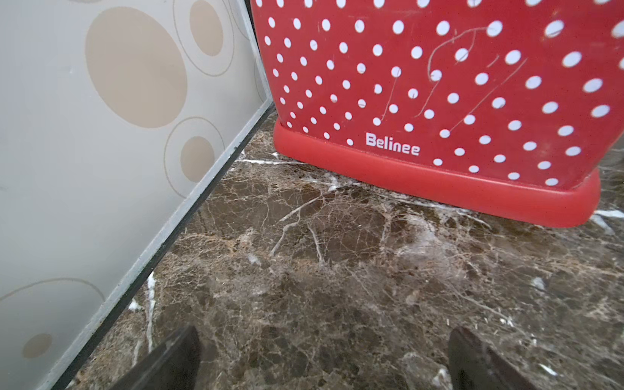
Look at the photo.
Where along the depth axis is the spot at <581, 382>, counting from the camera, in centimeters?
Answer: 13.2
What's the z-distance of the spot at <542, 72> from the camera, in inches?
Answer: 5.0
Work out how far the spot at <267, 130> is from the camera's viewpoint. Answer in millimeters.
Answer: 347
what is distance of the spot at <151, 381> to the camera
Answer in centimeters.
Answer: 7.2
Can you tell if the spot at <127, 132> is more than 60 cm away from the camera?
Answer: No
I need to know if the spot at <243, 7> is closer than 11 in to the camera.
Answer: No
